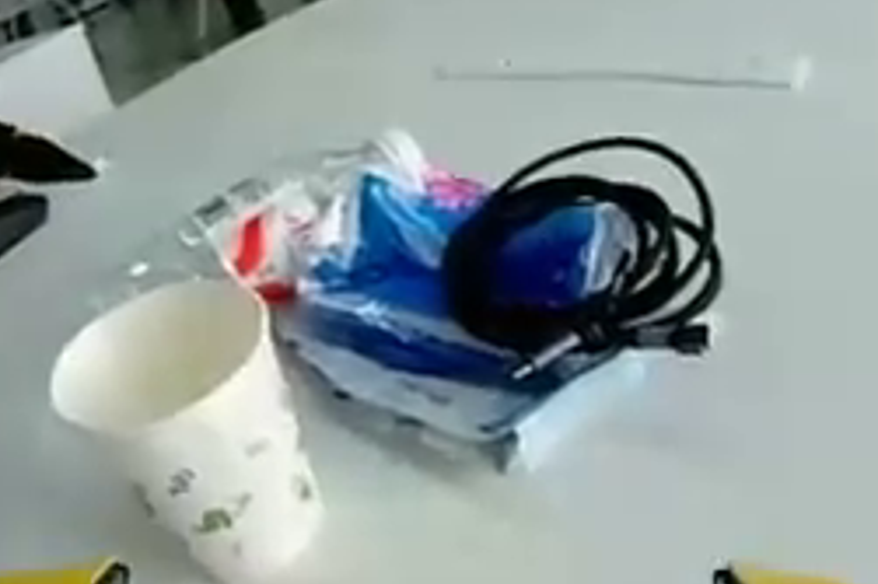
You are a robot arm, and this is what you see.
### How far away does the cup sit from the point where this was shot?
Roughly 181mm.

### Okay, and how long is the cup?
Roughly 98mm.

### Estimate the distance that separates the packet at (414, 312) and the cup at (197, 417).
Roughly 128mm.

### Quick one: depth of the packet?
Roughly 294mm.

